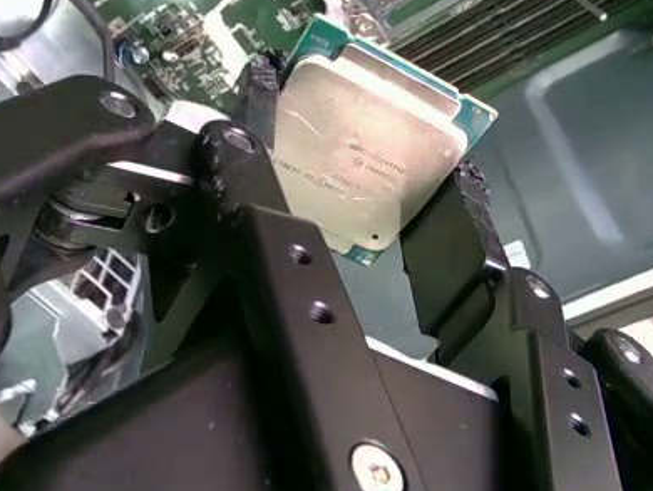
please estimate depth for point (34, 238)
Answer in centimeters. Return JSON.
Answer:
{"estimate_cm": 10.0}
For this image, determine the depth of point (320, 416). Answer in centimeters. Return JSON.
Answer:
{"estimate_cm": 6.7}
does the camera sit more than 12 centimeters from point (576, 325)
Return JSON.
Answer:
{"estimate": true}
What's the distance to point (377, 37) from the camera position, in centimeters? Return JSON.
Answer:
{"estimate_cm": 30.4}
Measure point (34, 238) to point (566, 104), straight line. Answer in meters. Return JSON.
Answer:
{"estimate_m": 0.259}
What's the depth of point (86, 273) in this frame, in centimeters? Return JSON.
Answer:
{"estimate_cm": 32.5}
